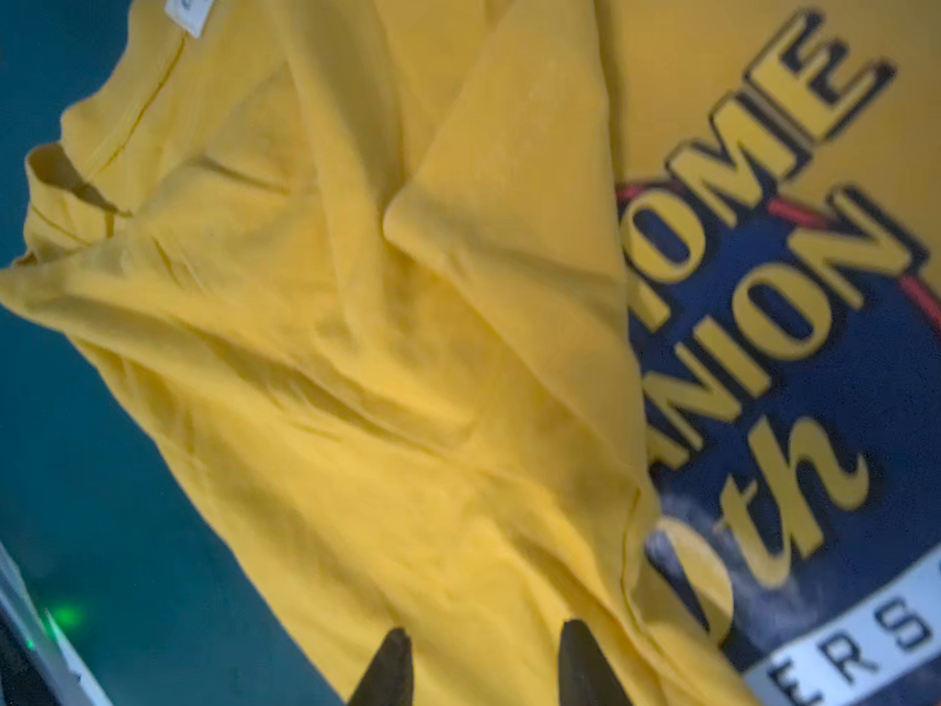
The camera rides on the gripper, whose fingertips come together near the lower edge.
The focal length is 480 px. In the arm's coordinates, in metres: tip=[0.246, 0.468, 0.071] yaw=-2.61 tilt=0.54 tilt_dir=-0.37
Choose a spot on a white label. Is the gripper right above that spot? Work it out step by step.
White label: pixel (821, 682)
Spot straight below the gripper: (525, 563)
Error right in the image ~ 0.075 m
Error up in the image ~ -0.021 m
Image right, in the arm's axes = (cos(yaw), sin(yaw)) = (cos(-2.61), sin(-2.61)) = (-0.862, -0.507)
Image up, in the arm's axes = (-sin(yaw), cos(yaw)) = (0.507, -0.862)
Move = error right * image right + error up * image up = 0.075 * (-0.862, -0.507) + (-0.021) * (0.507, -0.862) = (-0.075, -0.020) m
Target = tip + move = (0.246, 0.468) + (-0.075, -0.020) = (0.171, 0.448) m
Distance to move = sqrt((-0.075)**2 + (-0.020)**2) = 0.078 m
Lined up (within 0.02 m)? 0.078 >= 0.02, so no
